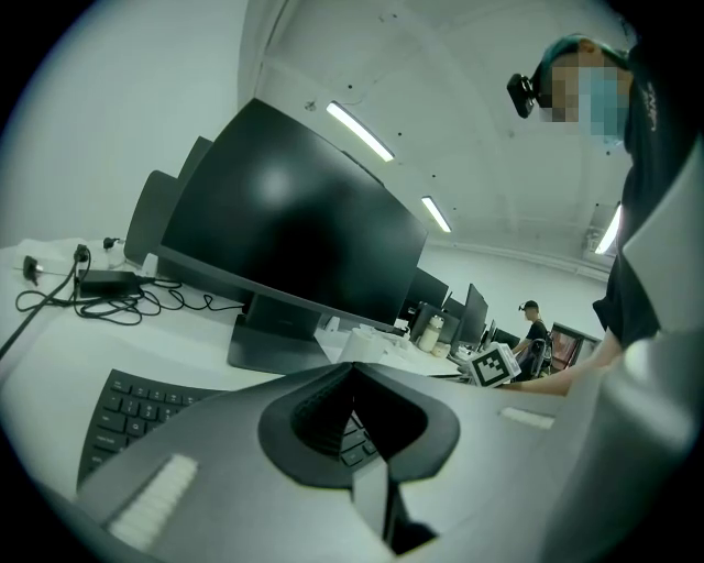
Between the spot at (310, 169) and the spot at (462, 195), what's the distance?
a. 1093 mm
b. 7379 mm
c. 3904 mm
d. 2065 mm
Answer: c. 3904 mm
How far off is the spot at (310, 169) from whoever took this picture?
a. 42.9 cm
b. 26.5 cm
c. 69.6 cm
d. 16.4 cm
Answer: b. 26.5 cm
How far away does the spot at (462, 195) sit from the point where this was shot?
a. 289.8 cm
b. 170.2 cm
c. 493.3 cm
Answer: a. 289.8 cm
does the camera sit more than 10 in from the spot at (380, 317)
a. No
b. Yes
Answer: b. Yes
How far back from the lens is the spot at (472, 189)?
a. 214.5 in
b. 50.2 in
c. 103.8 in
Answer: c. 103.8 in
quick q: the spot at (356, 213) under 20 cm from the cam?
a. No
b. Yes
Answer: a. No
